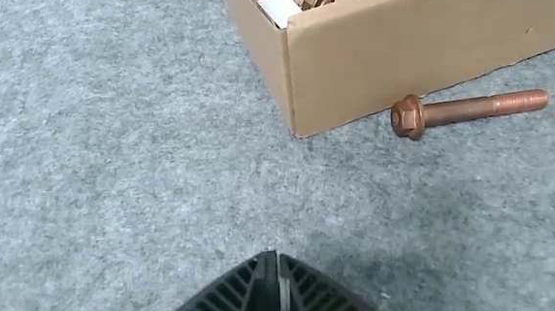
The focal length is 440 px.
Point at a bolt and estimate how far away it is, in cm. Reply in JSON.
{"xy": [468, 110], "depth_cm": 20.3}
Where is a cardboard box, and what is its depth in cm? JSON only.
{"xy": [432, 35], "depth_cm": 18.0}
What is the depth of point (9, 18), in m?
0.255
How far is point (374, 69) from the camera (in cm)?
18.4
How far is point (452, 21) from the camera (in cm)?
17.8
